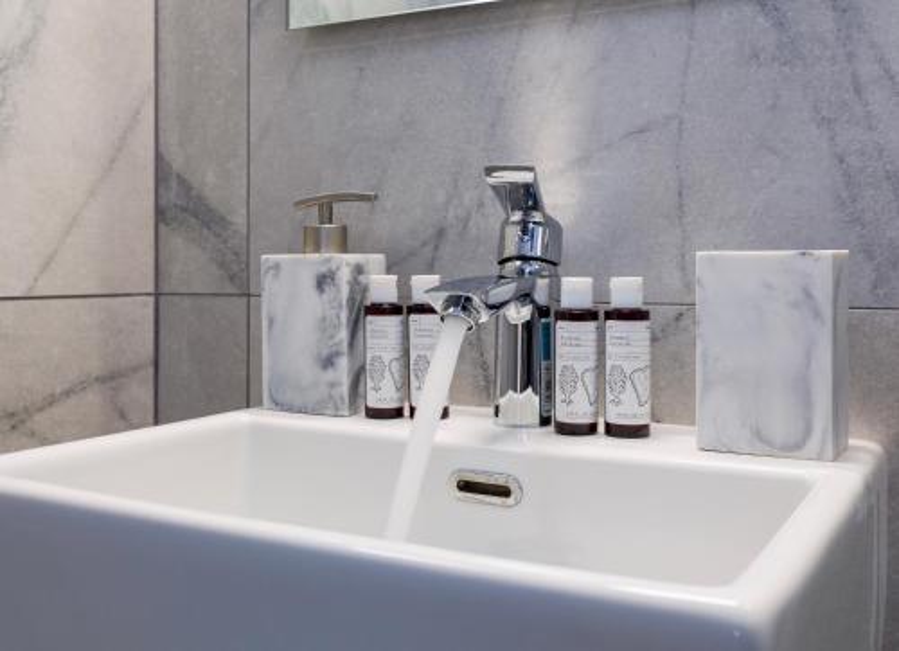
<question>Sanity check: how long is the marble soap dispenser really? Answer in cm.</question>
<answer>14.9 centimetres.</answer>
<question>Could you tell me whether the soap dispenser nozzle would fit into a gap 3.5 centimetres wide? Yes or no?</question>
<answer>No.</answer>
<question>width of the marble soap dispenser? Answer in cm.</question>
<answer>6.8 centimetres.</answer>
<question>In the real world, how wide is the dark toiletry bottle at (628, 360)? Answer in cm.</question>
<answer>2.7 centimetres.</answer>
